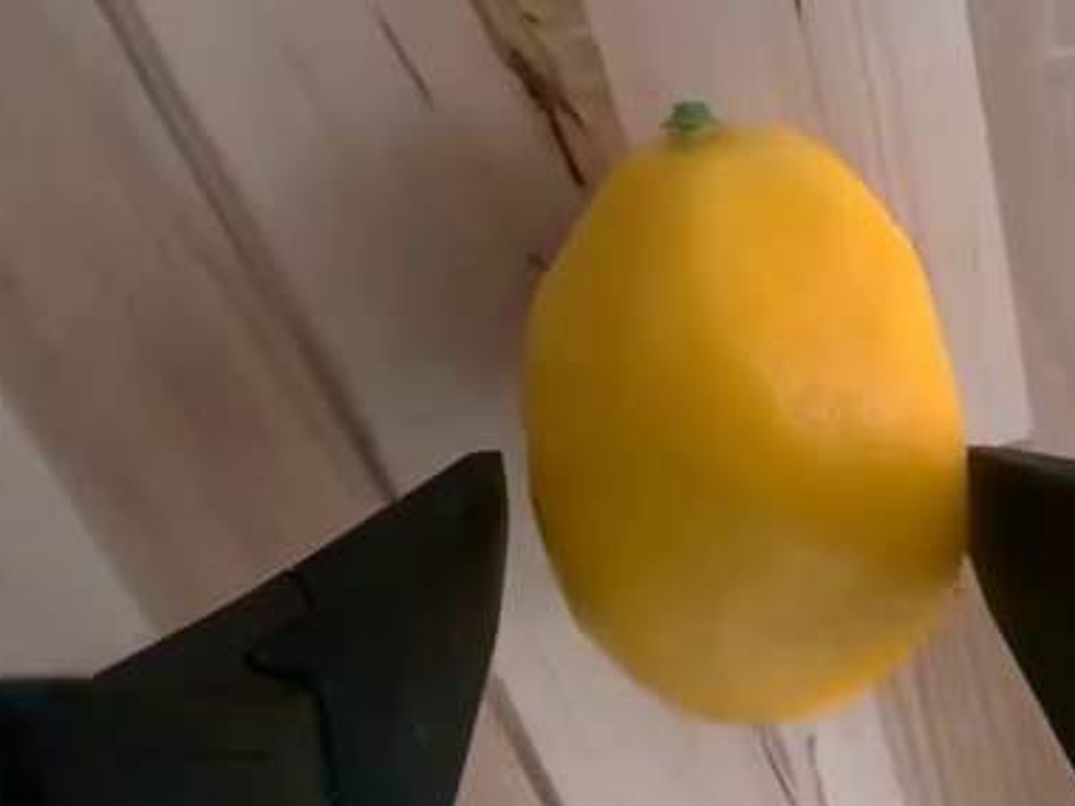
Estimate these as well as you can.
Looking at the picture, what's the actual width of the lemon? A rough figure will do.
Somewhere near 5 cm.

From this vantage point, how far off is the lemon? A rough figure will do.
I'd say 9 cm.

